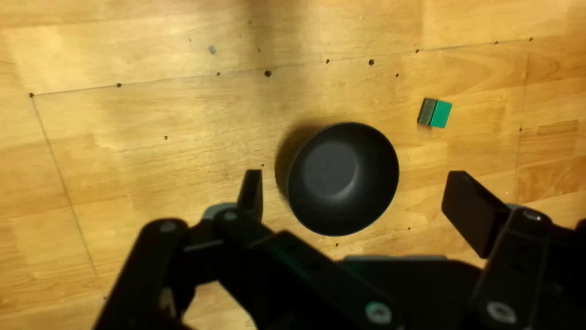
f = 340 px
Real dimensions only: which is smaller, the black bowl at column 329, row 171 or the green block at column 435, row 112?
The green block.
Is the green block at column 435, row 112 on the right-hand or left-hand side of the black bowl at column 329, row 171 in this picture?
Right.
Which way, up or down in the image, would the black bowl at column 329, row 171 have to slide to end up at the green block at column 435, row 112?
Up.
